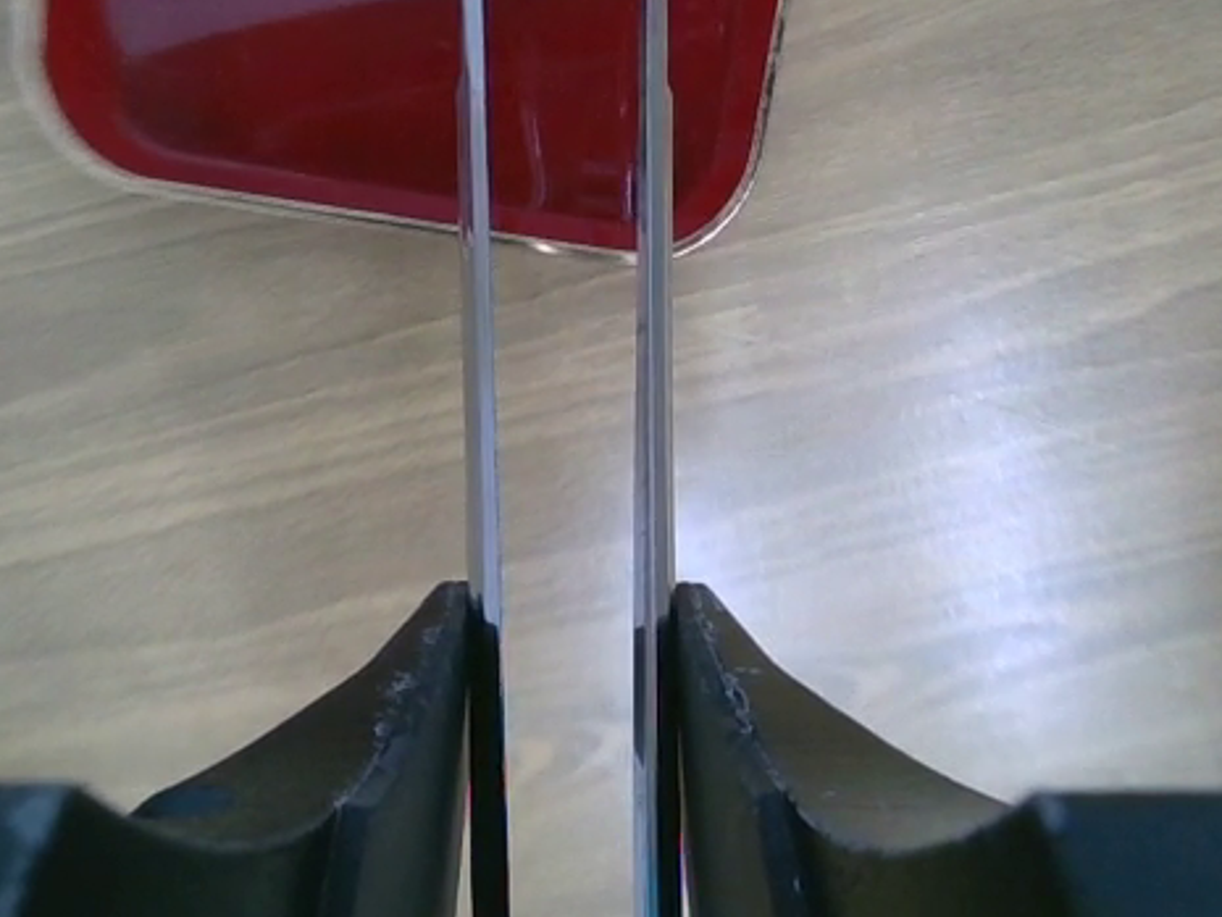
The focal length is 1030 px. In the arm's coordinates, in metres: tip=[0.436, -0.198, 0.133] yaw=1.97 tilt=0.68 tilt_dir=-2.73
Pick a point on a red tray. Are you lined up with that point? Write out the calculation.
Red tray: pixel (248, 14)
Spot straight below the gripper: (585, 457)
Error right in the image ≈ -0.079 m
Error up in the image ≈ 0.108 m
Image right, in the arm's axes = (cos(yaw), sin(yaw)) = (cos(1.97), sin(1.97)) = (-0.389, 0.921)
Image up, in the arm's axes = (-sin(yaw), cos(yaw)) = (-0.921, -0.389)
Move = error right × image right + error up × image up = -0.079 × (-0.389, 0.921) + 0.108 × (-0.921, -0.389) = (-0.069, -0.115) m
Target = tip + move = (0.436, -0.198) + (-0.069, -0.115) = (0.367, -0.313) m
Length of the move = √((-0.069)² + (-0.115)²) = 0.134 m
Lined up (within 0.02 m)? 0.134 ≥ 0.02, so no
